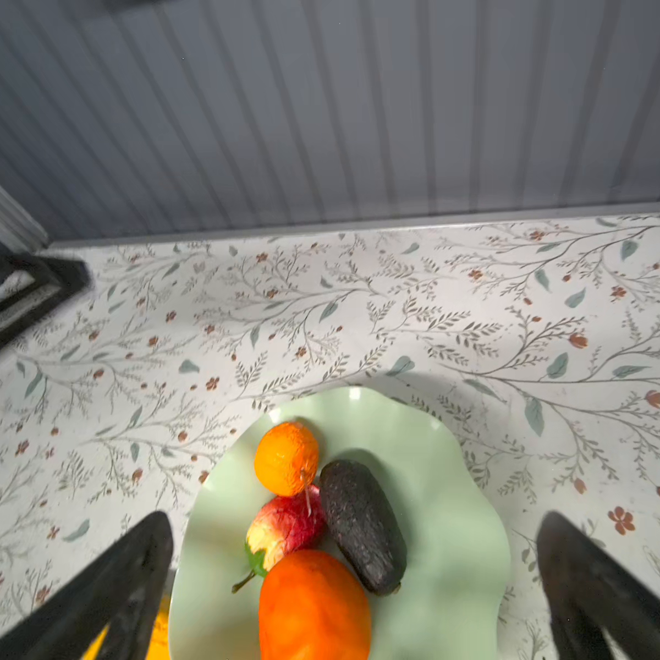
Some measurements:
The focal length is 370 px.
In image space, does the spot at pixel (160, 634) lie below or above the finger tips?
Below
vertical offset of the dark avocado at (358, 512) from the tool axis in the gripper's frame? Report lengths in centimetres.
down by 15
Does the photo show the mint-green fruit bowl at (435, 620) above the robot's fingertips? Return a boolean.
False
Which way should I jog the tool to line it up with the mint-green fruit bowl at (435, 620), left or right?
right
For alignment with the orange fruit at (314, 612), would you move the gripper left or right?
left
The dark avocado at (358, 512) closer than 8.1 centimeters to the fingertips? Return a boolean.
False
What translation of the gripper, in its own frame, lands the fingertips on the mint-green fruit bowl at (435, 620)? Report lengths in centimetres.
right by 6, then down by 19, then forward by 8
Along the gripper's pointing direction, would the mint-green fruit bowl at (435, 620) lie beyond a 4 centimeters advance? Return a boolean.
True
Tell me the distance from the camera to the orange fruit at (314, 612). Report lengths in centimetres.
22
